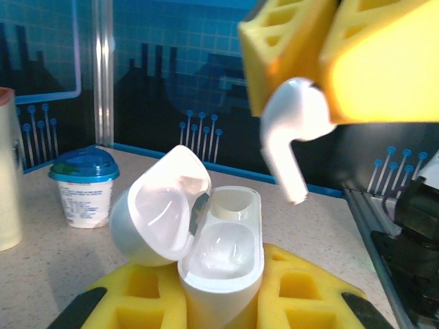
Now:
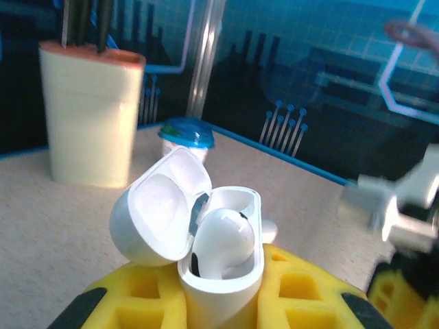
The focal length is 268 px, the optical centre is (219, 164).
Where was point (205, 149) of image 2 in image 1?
[109, 181]
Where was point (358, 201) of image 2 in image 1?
hidden
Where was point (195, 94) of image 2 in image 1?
[101, 116]
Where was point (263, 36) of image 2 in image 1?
[160, 48]
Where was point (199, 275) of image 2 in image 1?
moved
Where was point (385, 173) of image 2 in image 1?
[300, 163]
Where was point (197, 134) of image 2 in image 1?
[97, 166]
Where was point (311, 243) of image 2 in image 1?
hidden
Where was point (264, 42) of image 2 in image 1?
[162, 54]
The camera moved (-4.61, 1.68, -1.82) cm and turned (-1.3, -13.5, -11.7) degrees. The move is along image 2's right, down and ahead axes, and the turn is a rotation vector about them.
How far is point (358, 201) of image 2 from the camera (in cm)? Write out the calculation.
Match in image 1: hidden, so can't triangulate
Depth by eye ~ 15.8 cm
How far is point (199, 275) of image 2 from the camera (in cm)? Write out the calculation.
Match in image 1: it moved, so can't triangulate
Depth by eye ~ 6.6 cm
